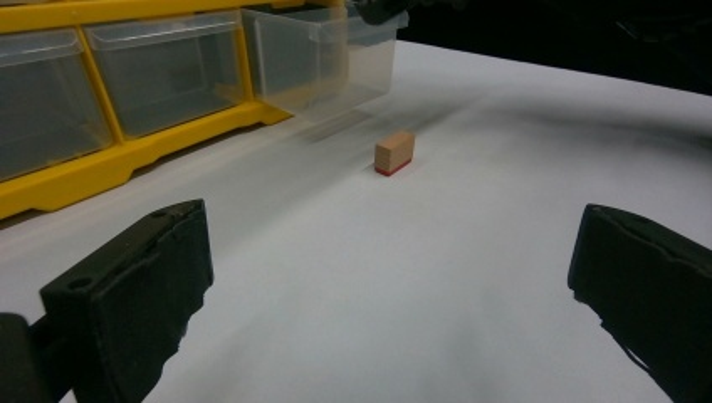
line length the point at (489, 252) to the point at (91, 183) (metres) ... 0.277
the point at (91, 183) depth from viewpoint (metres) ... 0.259
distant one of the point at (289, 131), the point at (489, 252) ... point at (289, 131)
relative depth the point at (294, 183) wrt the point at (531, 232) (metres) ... 0.044
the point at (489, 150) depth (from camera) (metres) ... 0.333
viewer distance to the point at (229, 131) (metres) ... 0.358
